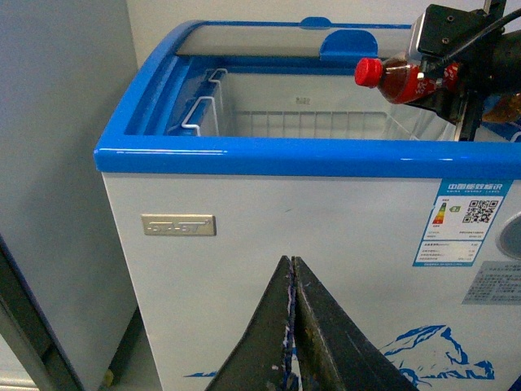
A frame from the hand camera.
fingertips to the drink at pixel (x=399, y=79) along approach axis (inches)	9.6
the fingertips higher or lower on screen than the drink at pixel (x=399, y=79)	lower
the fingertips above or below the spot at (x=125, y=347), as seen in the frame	above
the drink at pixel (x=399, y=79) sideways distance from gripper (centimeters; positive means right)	12.3
